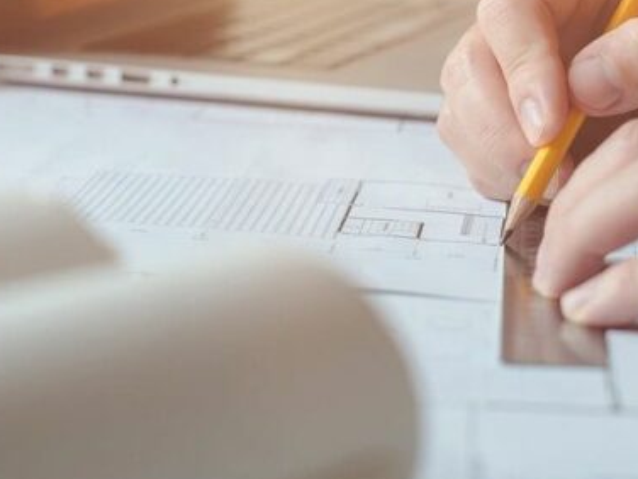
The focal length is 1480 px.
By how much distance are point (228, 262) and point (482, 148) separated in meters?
0.34

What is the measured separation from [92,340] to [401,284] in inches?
11.1

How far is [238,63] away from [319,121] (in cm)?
7

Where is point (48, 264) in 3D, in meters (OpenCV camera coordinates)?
(-0.06, 0.01, 0.34)

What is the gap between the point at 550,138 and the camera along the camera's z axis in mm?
605

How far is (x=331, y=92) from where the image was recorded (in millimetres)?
814

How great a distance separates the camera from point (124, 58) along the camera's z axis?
0.85 m

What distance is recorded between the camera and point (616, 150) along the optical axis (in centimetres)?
54

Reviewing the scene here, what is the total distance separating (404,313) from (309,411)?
232 millimetres

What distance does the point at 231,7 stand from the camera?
1057 millimetres

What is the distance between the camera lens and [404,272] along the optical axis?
0.57 metres

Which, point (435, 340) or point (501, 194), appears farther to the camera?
point (501, 194)

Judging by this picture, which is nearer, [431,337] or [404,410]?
[404,410]

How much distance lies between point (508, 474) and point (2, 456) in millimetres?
169

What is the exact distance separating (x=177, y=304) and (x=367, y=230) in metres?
0.33

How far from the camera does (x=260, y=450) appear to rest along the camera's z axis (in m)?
0.29

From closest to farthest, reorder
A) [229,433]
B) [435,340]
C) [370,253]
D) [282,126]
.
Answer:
[229,433] → [435,340] → [370,253] → [282,126]

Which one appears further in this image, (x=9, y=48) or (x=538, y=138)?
(x=9, y=48)

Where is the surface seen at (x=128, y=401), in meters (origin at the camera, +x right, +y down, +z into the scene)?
(-0.03, 0.03, 0.28)

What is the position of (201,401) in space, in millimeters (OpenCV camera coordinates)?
(-22, 30, 285)

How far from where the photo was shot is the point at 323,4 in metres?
1.07

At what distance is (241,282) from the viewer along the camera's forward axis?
0.30 meters

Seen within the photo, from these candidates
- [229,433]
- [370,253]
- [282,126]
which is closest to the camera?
[229,433]
